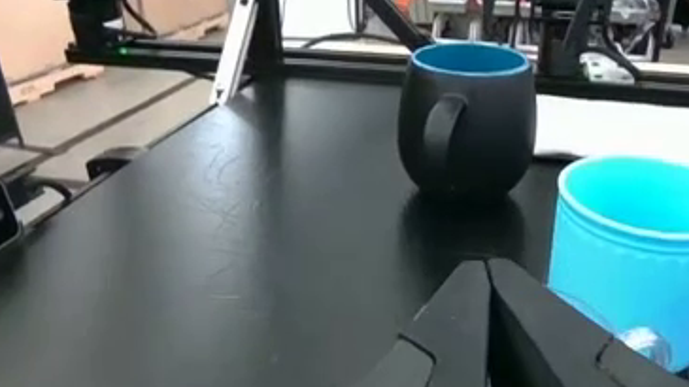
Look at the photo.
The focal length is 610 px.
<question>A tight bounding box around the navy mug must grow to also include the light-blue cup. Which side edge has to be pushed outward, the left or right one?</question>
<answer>right</answer>
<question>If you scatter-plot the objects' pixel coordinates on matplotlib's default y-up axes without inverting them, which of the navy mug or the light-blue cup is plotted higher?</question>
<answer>the light-blue cup</answer>
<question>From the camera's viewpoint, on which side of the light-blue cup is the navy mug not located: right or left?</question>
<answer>right</answer>
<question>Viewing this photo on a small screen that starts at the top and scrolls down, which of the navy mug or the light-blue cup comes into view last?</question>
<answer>the light-blue cup</answer>
